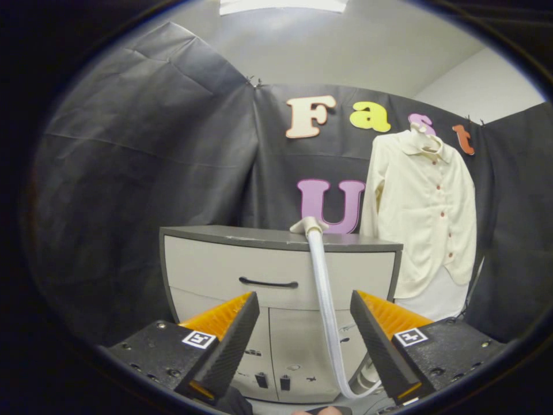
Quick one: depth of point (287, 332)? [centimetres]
roughly 31.6 centimeters
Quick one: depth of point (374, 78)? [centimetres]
roughly 166.6 centimeters
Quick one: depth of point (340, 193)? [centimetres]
roughly 83.0 centimeters
